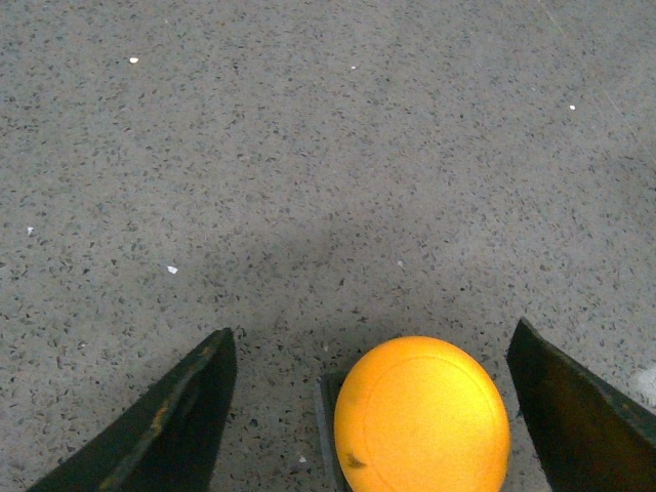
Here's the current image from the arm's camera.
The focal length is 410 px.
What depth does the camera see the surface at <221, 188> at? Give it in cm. 18.5
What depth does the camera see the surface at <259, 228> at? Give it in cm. 17.9
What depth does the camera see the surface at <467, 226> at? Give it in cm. 19.7
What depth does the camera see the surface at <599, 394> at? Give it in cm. 7.5
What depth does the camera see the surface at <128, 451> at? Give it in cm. 6.2
